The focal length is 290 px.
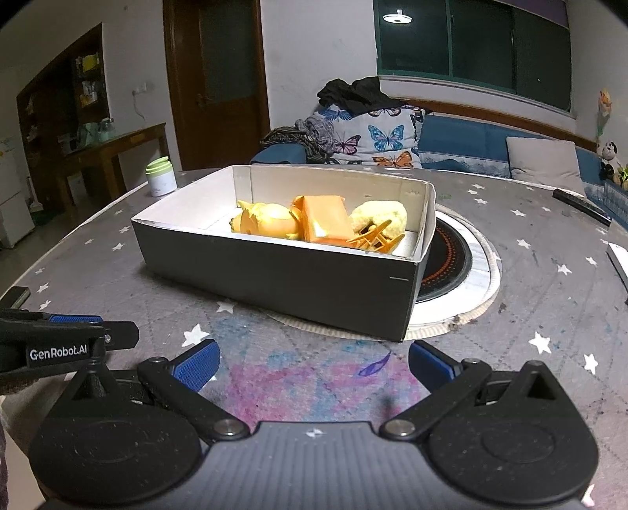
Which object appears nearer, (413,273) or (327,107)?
(413,273)

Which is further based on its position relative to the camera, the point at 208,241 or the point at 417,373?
the point at 208,241

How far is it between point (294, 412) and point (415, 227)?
0.261m

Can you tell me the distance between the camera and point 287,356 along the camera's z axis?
0.206 metres

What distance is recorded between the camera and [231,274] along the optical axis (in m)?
0.235

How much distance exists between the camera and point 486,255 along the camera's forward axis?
0.299m

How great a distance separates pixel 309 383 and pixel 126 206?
22.49 inches

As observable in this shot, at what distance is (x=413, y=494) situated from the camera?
0.119ft

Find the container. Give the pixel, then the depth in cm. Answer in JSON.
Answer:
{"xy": [274, 275], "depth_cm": 21.6}

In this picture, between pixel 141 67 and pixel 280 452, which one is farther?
pixel 141 67

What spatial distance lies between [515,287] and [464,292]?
64mm

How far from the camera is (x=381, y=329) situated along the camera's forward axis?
0.207 meters

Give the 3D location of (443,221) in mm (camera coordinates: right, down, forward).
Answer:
(182, -71, 377)

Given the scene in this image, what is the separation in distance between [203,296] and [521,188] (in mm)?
651

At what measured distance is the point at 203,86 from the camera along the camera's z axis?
2026 millimetres

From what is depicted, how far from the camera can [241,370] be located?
0.196 m

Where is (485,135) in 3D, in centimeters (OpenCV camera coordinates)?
(113.3, -90.0, 153.5)

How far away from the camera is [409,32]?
1770 mm
